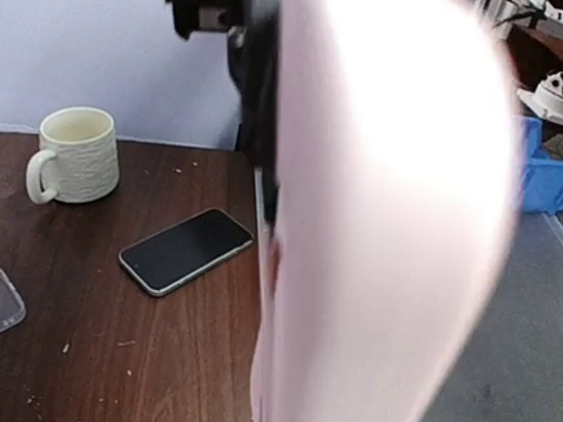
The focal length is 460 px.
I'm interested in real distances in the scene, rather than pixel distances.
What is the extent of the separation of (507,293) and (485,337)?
99mm

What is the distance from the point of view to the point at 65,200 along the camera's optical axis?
51.9cm

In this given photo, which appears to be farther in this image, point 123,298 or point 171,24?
point 171,24

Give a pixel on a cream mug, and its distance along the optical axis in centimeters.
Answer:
[76, 154], 48.9 centimeters

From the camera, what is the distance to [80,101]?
26.79 inches

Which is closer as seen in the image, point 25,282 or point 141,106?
point 25,282

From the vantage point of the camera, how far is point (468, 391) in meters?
0.417

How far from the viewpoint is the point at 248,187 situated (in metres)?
0.617

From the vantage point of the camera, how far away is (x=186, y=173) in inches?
24.33

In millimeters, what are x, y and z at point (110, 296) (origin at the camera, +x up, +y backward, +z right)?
(-84, -433, -169)

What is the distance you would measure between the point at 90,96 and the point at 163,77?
124mm

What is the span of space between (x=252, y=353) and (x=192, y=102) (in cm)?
43.5

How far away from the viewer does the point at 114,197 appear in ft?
1.807

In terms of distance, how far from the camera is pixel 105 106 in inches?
27.28

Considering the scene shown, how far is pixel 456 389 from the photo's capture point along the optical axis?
16.36 inches

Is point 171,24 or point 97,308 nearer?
point 97,308

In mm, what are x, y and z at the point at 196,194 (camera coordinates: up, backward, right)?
(21, -585, -109)

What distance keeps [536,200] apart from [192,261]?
557 mm
